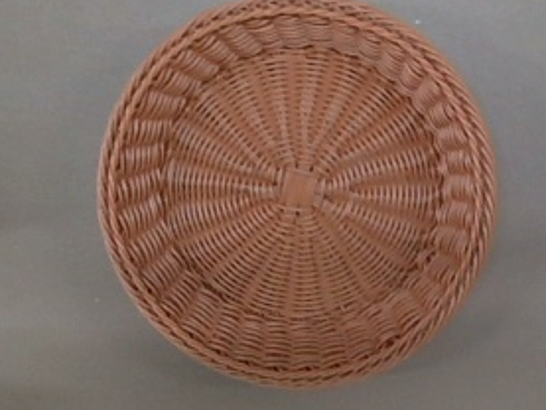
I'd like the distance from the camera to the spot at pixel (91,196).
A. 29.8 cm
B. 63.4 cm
B
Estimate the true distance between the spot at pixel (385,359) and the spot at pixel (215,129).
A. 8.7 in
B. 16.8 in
A
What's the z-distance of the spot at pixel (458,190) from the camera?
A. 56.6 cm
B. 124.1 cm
A
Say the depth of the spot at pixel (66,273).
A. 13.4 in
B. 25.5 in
B
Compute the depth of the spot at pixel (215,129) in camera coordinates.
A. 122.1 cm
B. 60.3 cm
B
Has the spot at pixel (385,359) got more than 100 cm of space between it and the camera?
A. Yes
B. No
B
